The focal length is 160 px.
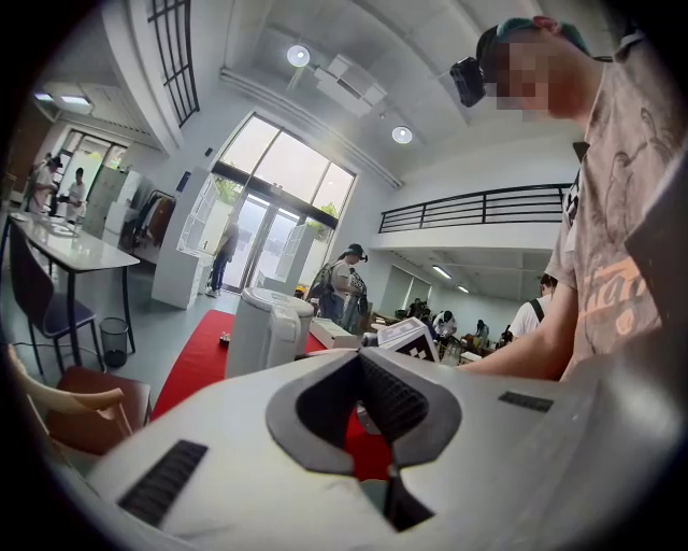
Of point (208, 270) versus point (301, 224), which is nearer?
point (208, 270)

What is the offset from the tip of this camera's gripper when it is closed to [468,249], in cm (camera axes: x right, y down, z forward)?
(208.1, -46.2, 239.2)

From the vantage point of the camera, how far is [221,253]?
9.312 feet

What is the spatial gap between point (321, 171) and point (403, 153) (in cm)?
264.7

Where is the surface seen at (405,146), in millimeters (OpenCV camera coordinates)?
(1649, -3747, 4001)

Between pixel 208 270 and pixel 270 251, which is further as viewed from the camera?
pixel 270 251

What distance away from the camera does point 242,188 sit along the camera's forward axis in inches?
117.09

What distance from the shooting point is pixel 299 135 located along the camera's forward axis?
325.8 centimetres

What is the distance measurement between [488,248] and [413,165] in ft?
12.01

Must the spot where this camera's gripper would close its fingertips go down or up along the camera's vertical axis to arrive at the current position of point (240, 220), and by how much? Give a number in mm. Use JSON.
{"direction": "up", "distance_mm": 1205}

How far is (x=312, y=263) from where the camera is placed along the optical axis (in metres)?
4.04

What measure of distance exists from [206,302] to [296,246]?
1806 mm

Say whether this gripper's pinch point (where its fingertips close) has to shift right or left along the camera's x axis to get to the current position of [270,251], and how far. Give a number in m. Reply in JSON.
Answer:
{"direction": "left", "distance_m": 1.856}

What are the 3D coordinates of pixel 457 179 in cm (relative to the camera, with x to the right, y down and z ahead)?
(246.9, -215.2, 304.9)

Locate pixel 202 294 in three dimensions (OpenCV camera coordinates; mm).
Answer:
(-2697, 406, 2341)

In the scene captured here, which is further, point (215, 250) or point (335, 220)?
point (335, 220)

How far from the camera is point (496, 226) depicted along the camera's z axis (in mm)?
2108

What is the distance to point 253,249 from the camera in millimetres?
3300

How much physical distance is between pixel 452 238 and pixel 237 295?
4.51 metres

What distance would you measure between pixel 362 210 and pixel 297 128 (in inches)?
107.47

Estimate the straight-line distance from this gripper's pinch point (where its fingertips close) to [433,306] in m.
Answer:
7.29

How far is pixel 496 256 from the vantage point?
8.647 feet

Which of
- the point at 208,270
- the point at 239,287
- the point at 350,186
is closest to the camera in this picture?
the point at 208,270

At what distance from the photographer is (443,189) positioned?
130.23 inches

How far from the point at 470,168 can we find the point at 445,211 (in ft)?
4.07

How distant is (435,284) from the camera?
244.08 inches

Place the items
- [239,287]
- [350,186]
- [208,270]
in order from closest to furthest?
[208,270]
[239,287]
[350,186]
